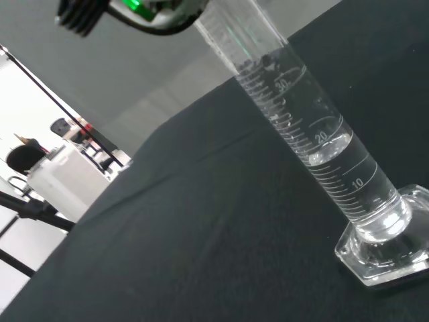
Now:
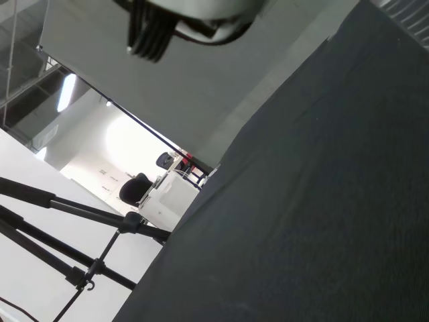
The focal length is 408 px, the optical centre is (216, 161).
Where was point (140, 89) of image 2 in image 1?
[48, 54]
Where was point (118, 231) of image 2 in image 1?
[17, 216]
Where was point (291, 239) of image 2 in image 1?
[210, 274]
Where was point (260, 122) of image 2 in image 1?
[179, 130]
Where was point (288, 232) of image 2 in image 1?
[207, 267]
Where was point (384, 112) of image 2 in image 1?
[292, 180]
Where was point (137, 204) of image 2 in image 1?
[26, 173]
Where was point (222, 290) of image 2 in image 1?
[141, 306]
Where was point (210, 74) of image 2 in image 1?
[127, 55]
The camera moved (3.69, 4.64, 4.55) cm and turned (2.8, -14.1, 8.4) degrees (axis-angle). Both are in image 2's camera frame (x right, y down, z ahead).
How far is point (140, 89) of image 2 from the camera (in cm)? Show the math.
In image 1: (48, 54)
Lens distortion: small
With the camera's turn undone = (48, 54) rotated by (-2.8, 14.1, -8.4) degrees = (146, 98)
Parallax in y = 98 - 89 = 9 px, too small to triangulate
Depth by eye ~ 237.8 cm
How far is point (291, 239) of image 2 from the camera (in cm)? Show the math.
In image 1: (210, 274)
Lens distortion: small
With the camera's turn undone = (210, 274) rotated by (-2.8, 14.1, -8.4) degrees = (332, 292)
Parallax in y = 292 - 239 = 53 px
Pixels from centre = 292 - 161 = 131 px
Depth = (focal length * move down - pixels from centre * move ahead) / parallax = (408 * 4.64 - 131 * 4.55) / 53 = (1893.12 - 596.05) / 53 = 1297.07 / 53 = 24.5 cm
